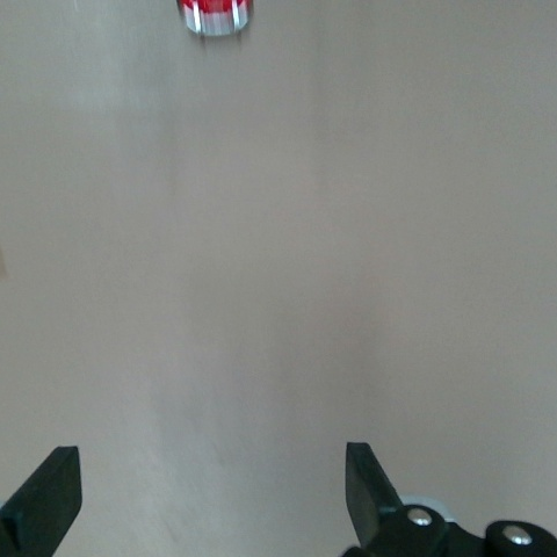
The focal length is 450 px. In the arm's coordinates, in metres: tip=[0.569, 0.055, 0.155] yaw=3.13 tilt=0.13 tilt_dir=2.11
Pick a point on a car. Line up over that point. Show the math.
Car: pixel (208, 17)
Spot straight below the gripper: (214, 326)
Error right in the picture ~ 0.004 m
Error up in the picture ~ 0.206 m
Picture right, in the arm's axes = (cos(yaw), sin(yaw)) = (cos(3.13), sin(3.13)) = (-1.000, 0.012)
Picture up, in the arm's axes = (-sin(yaw), cos(yaw)) = (-0.012, -1.000)
Move = error right * picture right + error up * picture up = 0.004 * (-1.000, 0.012) + 0.206 * (-0.012, -1.000) = (-0.006, -0.206) m
Goal = tip + move = (0.569, 0.055) + (-0.006, -0.206) = (0.563, -0.151) m
Distance to move = sqrt((-0.006)**2 + (-0.206)**2) = 0.206 m
Lined up to begin with (within 0.02 m)? 0.206 >= 0.02, so no
